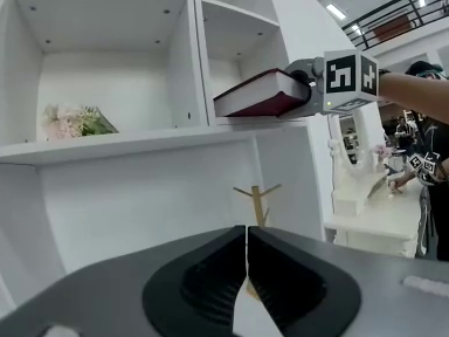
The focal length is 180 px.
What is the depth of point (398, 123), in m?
4.07
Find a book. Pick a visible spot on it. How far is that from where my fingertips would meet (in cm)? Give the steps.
Where the fingertips would meet: pixel (255, 225), depth ~ 11.0 cm
Book: pixel (271, 91), depth ~ 27.8 cm
Ahead = object depth - fingertip depth = 27.8 - 11.0 = 16.8 cm
Right of the fingertips ~ 3.8 cm
Down from the fingertips ~ -13.9 cm
Total distance = sqrt(ahead**2 + right**2 + down**2) = sqrt(16.8**2 + 3.8**2 + (-13.9)**2) = 22.1 cm
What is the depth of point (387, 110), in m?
4.35
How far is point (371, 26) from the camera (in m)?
2.98
